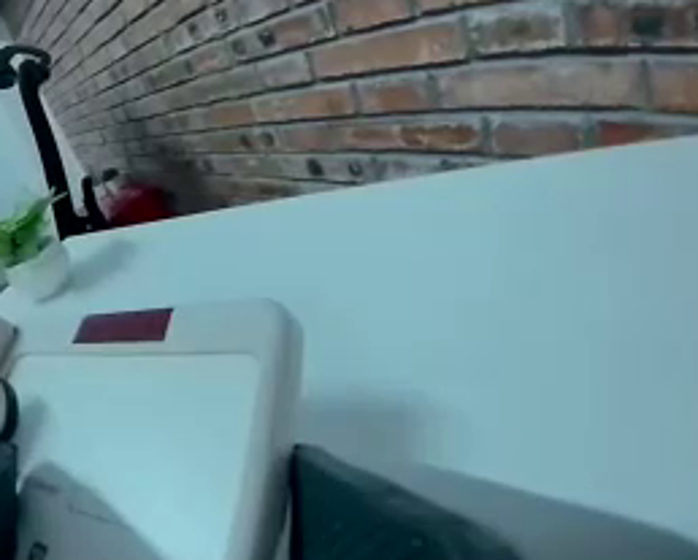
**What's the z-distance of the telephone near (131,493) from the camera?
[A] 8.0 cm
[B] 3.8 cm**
A

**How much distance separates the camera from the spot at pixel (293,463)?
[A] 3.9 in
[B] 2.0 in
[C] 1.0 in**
A

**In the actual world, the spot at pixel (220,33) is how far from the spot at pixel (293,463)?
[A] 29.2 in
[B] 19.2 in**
A

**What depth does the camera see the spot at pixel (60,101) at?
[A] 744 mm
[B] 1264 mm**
B

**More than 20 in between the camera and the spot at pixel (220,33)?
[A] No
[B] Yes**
B

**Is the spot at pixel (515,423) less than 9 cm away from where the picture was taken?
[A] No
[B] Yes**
A

